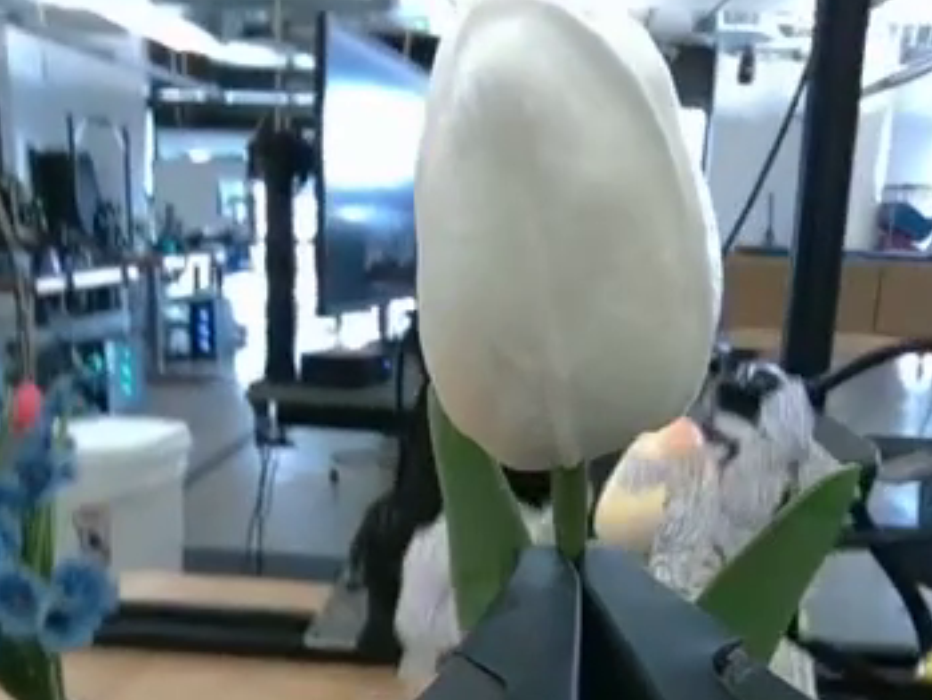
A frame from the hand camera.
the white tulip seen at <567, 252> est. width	3.5 cm.
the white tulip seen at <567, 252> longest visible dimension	5.3 cm.
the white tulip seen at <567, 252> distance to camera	9.8 cm.
